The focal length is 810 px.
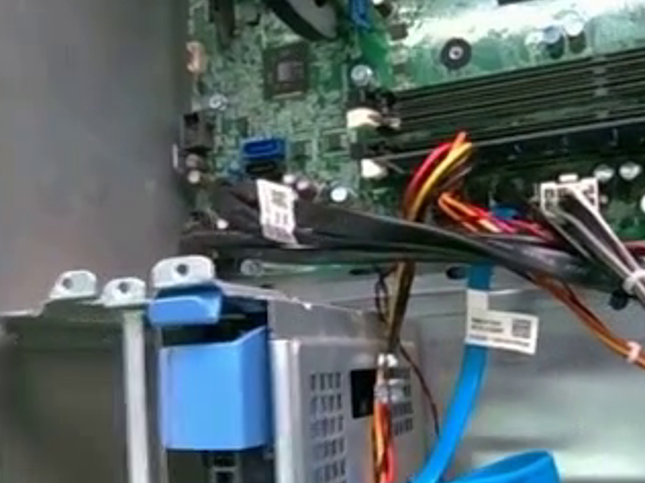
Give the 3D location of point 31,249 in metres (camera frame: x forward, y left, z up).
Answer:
(0.263, 0.096, -0.003)

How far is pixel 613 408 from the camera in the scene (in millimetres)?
308

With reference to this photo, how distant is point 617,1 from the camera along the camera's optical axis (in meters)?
0.311

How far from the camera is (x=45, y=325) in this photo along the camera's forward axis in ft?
0.767

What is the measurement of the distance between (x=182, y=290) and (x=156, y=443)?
0.041 metres

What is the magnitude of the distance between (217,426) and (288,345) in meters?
0.027

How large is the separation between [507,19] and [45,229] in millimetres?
189

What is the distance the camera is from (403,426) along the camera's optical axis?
0.946ft

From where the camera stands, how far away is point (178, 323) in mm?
198

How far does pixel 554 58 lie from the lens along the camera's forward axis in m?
0.316

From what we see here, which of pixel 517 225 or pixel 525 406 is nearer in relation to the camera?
pixel 517 225

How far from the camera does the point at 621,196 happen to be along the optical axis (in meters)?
0.298

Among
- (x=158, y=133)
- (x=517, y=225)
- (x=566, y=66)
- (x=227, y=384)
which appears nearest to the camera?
(x=227, y=384)

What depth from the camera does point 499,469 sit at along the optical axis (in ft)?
0.695

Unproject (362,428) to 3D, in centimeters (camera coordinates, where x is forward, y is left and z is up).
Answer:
(25.6, -1.3, -6.0)

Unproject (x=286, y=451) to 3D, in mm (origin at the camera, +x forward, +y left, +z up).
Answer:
(197, 9, -52)

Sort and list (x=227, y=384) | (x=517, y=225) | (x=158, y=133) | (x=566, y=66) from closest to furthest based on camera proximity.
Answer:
(x=227, y=384), (x=517, y=225), (x=566, y=66), (x=158, y=133)

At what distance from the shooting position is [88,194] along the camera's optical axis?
0.298 m

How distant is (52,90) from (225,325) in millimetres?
125

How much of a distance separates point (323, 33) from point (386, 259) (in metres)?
0.099

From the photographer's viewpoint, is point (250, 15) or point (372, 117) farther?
point (250, 15)

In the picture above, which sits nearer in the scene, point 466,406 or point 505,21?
point 466,406

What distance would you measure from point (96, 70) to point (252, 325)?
147 millimetres
